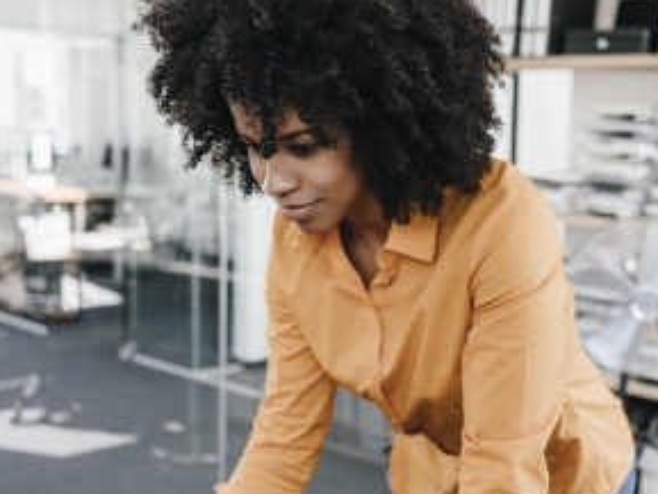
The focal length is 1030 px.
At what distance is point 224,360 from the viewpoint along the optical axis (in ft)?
10.8

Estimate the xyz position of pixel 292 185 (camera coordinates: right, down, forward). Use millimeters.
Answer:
(-39, -67, 1142)

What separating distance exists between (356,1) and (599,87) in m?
2.27

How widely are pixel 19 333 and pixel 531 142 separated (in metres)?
2.22

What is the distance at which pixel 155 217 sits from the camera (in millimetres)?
3357

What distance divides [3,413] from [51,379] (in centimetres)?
16

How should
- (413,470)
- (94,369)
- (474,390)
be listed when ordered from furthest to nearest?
1. (94,369)
2. (413,470)
3. (474,390)

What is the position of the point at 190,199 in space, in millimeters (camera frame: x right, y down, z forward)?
(-447, -155, 3445)

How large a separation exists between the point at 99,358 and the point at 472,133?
2008 mm

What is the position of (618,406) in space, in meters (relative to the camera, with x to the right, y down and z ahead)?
(0.43, 0.24, 1.49)

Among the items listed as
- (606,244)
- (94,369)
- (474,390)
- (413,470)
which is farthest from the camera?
(94,369)

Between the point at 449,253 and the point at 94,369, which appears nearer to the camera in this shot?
the point at 449,253

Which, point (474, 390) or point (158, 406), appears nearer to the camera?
point (474, 390)

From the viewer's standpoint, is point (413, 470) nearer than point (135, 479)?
Yes

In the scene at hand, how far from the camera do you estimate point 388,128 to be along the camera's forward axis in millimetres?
1207

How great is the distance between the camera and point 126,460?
3092 mm

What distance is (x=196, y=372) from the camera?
341 centimetres

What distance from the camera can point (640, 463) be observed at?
2.76 metres

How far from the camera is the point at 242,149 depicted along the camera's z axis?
1.43m

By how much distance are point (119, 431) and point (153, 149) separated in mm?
889

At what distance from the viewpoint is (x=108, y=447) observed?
9.94 ft

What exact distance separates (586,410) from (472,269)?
1.12 ft

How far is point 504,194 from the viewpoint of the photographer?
1219 mm
